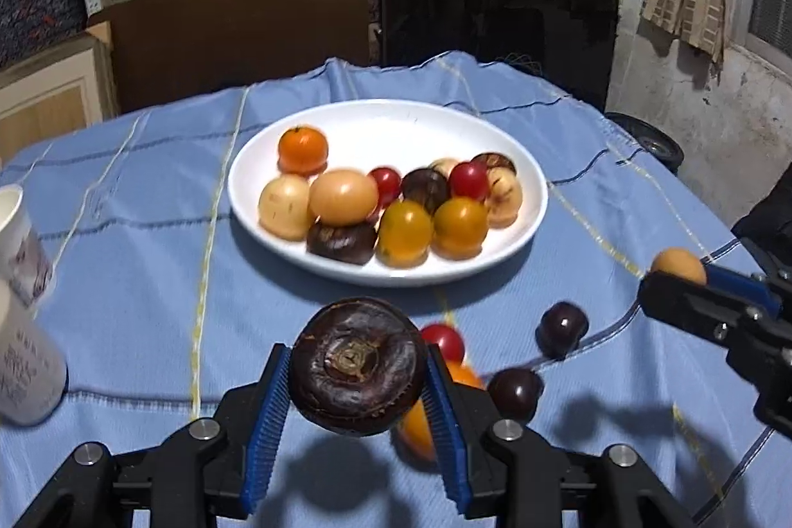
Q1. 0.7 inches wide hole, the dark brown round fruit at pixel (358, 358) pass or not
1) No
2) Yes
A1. 1

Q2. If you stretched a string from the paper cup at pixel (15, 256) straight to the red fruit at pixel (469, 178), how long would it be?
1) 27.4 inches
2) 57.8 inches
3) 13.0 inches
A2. 3

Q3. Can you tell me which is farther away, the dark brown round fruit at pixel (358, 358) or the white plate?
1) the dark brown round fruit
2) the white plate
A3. 2

